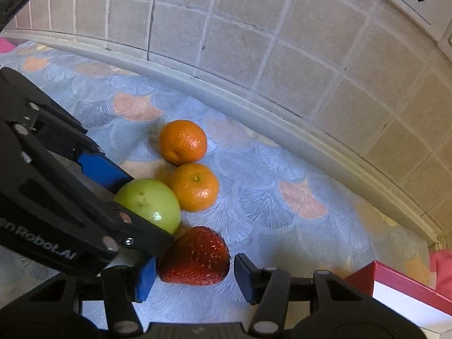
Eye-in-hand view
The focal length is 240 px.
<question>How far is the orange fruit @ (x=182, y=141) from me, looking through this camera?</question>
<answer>Roughly 18.3 centimetres from the viewpoint.</answer>
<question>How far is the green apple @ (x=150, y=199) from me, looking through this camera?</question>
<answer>Roughly 13.8 centimetres from the viewpoint.</answer>
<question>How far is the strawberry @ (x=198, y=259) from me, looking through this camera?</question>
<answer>Roughly 11.9 centimetres from the viewpoint.</answer>
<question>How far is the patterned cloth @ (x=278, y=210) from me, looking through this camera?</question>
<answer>Roughly 20.3 centimetres from the viewpoint.</answer>
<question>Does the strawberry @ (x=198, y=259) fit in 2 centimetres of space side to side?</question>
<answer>no</answer>
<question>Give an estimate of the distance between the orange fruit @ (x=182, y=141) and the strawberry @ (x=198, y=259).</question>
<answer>They're about 10.0 centimetres apart.</answer>
